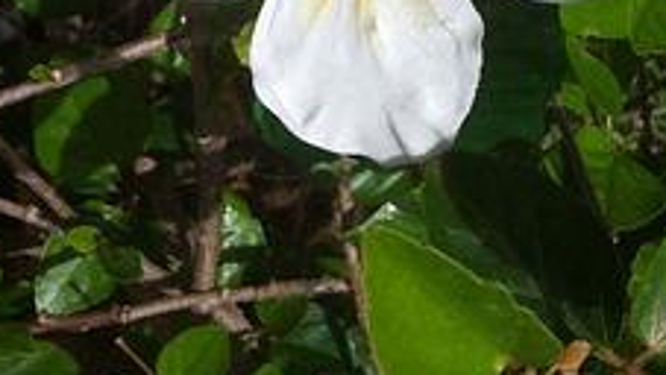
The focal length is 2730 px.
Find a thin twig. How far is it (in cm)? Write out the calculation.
Pixel: (189, 306)
Opposite edges: (33, 326), (344, 282)
Span in pixels = sqrt((344 - 33)^2 + (326 - 282)^2) = 314 px
Physical span: about 7.7 cm
Distance = focal length * physical span / span in pixels = 2730 * 7.7 / 314 = 66.9 cm
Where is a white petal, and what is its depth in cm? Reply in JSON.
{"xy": [368, 39], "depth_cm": 53.6}
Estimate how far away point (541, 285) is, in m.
0.559
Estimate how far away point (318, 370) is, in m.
0.708
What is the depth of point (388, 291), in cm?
50.0
